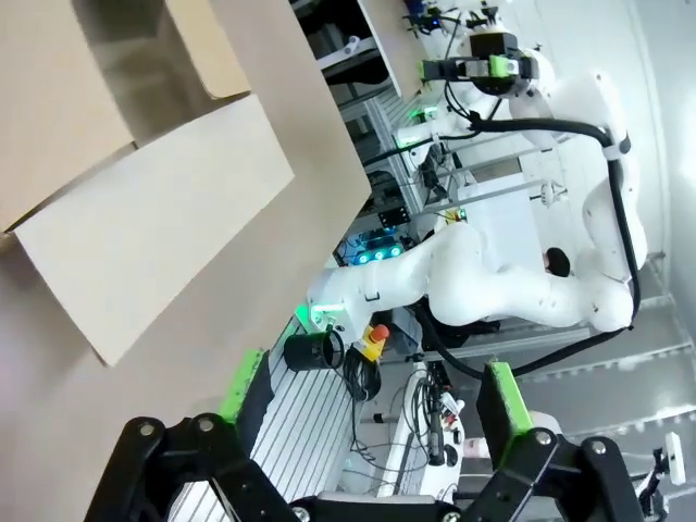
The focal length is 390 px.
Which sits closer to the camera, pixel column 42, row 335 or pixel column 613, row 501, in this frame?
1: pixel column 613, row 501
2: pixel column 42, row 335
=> 1
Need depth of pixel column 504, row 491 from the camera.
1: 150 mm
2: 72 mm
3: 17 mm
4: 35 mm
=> 2
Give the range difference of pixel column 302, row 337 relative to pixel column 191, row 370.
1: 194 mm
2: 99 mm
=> 1
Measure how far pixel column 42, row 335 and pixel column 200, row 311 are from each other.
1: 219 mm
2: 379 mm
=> 1
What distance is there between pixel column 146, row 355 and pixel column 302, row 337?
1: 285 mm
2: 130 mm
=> 1
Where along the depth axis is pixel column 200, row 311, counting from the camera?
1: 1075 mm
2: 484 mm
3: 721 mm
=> 2
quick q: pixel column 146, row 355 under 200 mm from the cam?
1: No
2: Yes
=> 1
